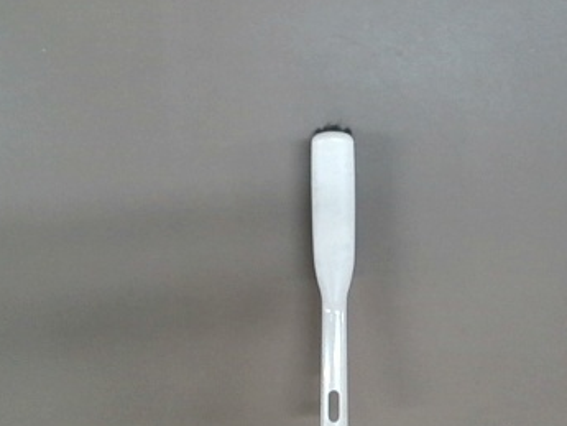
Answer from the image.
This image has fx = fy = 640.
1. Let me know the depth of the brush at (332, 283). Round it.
~23 inches.
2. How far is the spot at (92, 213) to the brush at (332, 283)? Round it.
~10 inches.
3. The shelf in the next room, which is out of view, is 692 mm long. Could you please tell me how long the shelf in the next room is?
The shelf in the next room is 692 mm long.
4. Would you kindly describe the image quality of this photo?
Dim, slightly soft and grainy
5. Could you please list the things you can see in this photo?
A white brush on a grey-brown surface
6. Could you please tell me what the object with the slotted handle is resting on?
A plain grey-brown surface
